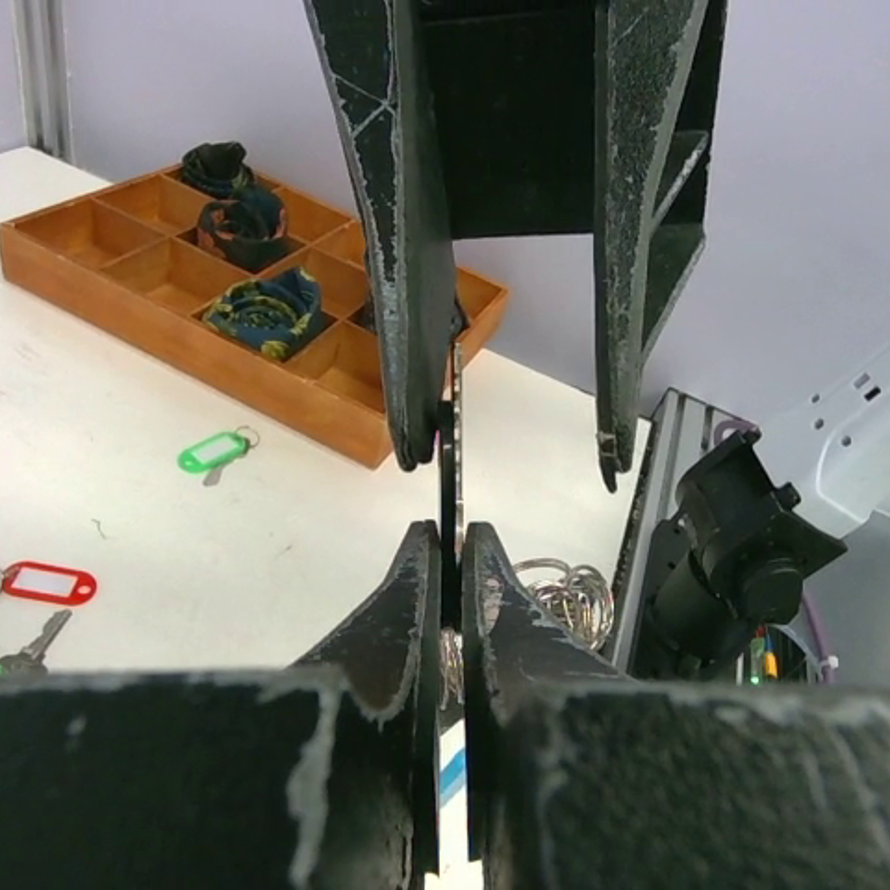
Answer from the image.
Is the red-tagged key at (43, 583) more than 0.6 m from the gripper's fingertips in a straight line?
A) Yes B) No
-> B)
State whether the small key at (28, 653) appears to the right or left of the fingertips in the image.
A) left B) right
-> A)
